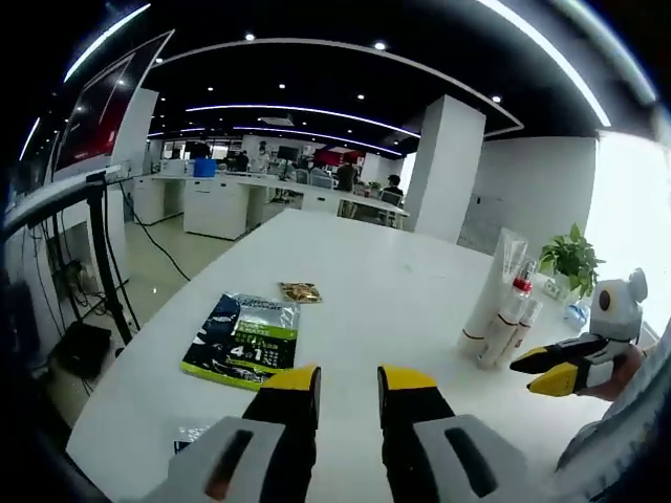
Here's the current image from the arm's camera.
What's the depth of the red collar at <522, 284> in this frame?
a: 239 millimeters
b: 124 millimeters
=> a: 239 millimeters
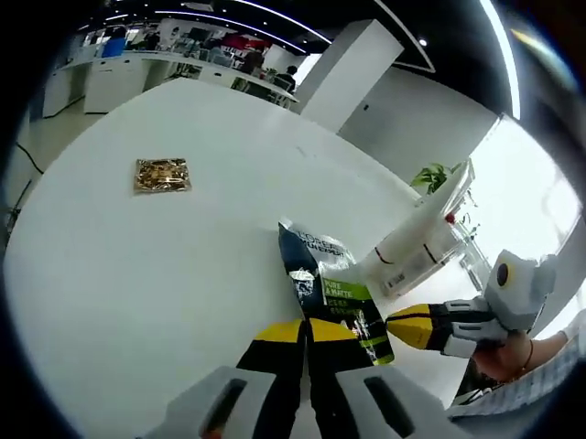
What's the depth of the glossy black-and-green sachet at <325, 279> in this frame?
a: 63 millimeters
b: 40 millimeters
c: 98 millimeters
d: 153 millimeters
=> d: 153 millimeters
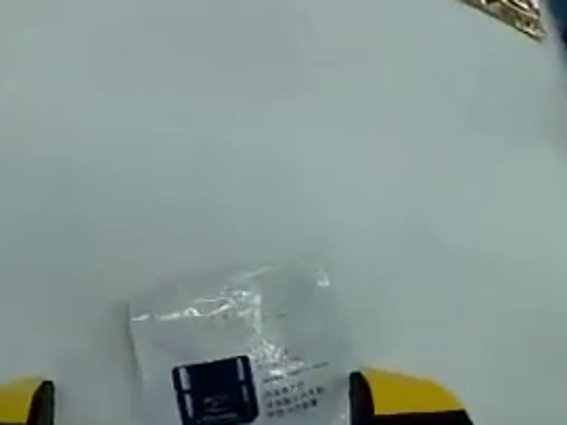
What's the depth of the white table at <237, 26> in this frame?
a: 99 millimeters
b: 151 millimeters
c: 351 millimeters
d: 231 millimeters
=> b: 151 millimeters
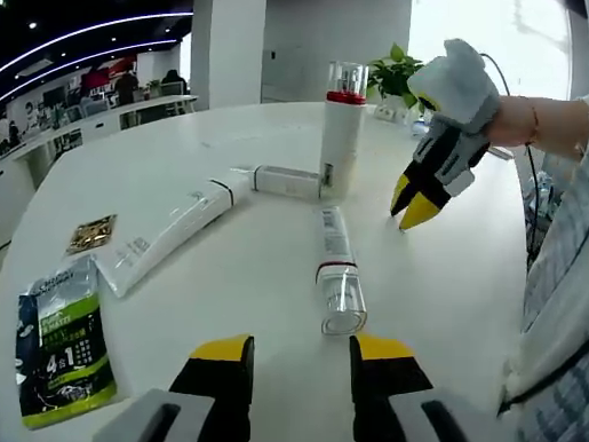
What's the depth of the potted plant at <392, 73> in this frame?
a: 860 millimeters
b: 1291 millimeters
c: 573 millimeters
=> a: 860 millimeters
